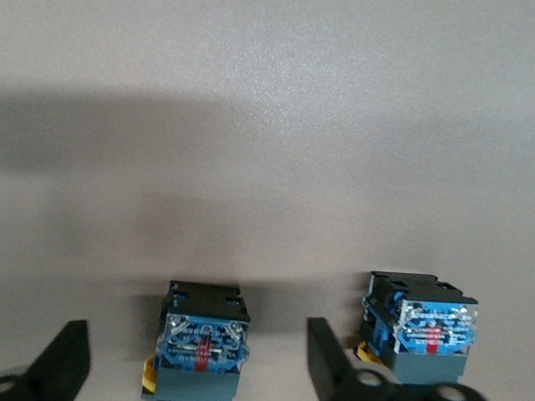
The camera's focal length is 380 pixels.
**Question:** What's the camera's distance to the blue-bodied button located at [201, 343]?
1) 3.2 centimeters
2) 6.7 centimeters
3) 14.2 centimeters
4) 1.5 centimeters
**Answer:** 3

